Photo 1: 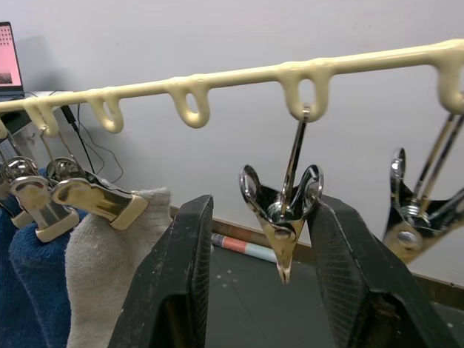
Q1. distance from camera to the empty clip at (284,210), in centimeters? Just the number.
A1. 10.0

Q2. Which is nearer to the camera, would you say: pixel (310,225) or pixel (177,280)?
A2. pixel (177,280)

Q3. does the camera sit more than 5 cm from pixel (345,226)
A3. yes

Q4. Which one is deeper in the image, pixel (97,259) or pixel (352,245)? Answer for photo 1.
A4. pixel (97,259)

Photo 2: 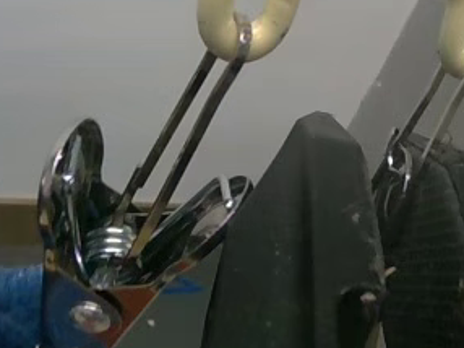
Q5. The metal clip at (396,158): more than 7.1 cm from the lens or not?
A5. yes

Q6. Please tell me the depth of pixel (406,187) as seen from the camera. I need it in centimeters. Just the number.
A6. 8.7

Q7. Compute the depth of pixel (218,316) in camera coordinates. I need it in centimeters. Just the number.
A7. 6.9

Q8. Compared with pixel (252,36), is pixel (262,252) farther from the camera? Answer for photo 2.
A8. no

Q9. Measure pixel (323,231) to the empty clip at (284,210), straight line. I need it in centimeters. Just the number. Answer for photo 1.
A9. 1.7

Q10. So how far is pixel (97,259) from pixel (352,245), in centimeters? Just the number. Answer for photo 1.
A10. 10.9

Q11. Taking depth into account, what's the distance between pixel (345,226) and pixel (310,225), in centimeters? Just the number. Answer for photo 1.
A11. 2.1

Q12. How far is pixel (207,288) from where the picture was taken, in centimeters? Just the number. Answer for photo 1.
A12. 7.9

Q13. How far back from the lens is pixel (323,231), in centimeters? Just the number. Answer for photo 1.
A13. 8.6

